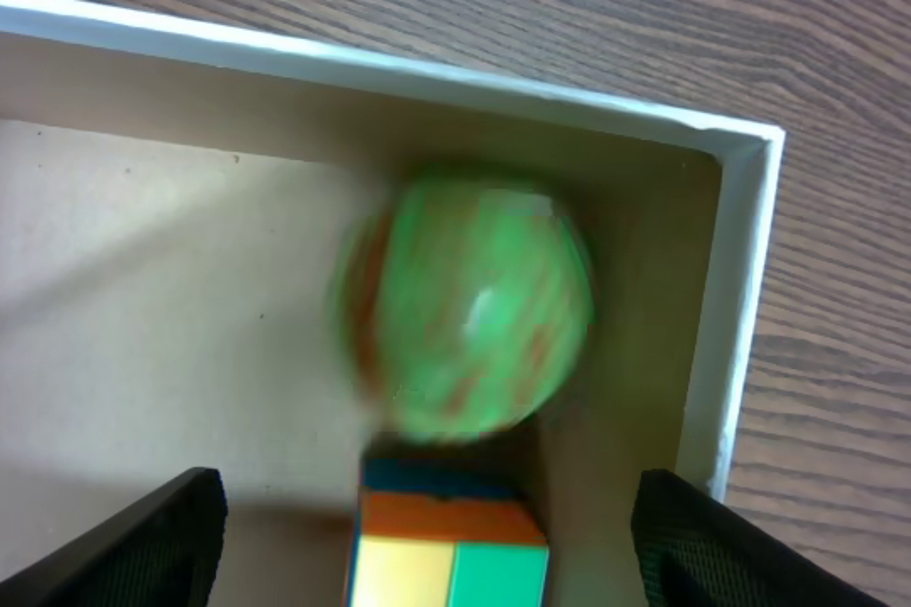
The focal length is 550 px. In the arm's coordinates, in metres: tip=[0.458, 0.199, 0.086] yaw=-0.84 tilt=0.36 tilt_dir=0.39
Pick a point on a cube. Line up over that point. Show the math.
Cube: at (451, 537)
Spot straight below the gripper: (388, 380)
Gap right in the image ≈ 0.012 m
Gap up in the image ≈ -0.028 m
Image right, in the arm's axes = (cos(yaw), sin(yaw)) = (cos(-0.84), sin(-0.84)) = (0.667, -0.745)
Image up, in the arm's axes = (-sin(yaw), cos(yaw)) = (0.745, 0.667)
Move = gap right × image right + gap up × image up = 0.012 × (0.667, -0.745) + (-0.028) × (0.745, 0.667) = (-0.013, -0.028) m
Target = tip + move = (0.458, 0.199) + (-0.013, -0.028) = (0.445, 0.171) m
Distance to move = √((-0.013)² + (-0.028)²) = 0.031 m
Lined up already (within 0.02 m)? 0.031 ≥ 0.02, so no
